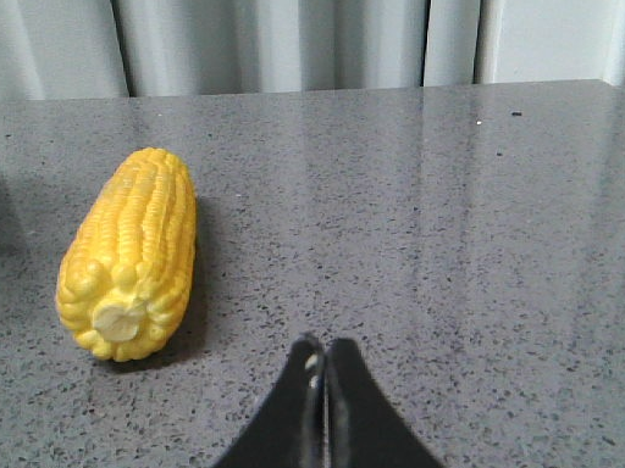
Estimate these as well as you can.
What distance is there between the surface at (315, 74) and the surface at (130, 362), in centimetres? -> 44.1
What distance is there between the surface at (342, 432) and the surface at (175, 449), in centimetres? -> 13.8
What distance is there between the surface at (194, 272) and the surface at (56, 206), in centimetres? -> 13.1
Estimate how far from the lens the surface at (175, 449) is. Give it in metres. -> 0.204
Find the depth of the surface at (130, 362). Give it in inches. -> 9.6
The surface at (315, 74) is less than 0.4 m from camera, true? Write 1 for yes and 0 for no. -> 0
